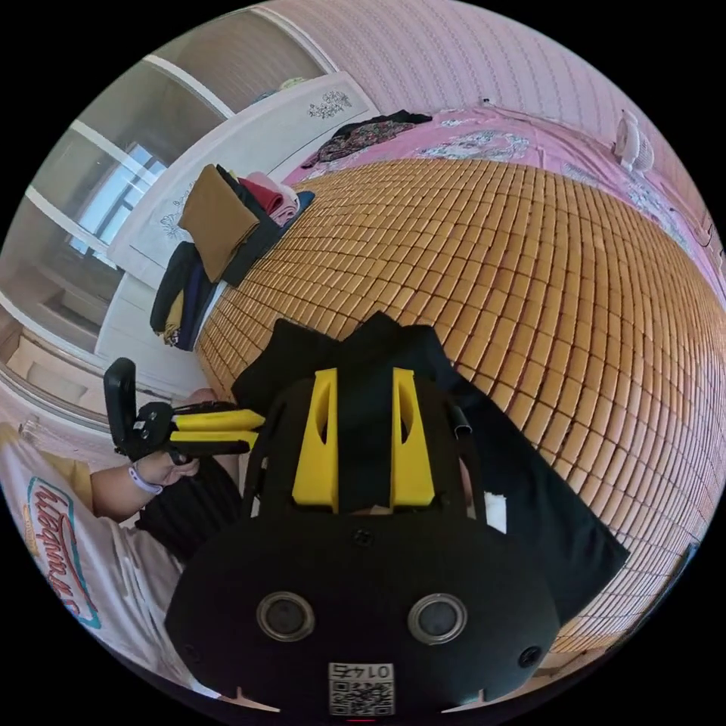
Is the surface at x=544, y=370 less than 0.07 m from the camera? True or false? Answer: false
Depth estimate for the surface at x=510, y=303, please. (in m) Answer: 0.210
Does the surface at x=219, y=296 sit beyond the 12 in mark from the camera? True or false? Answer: true
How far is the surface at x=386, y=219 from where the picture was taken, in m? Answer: 0.345
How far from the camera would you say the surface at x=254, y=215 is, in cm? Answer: 38.2
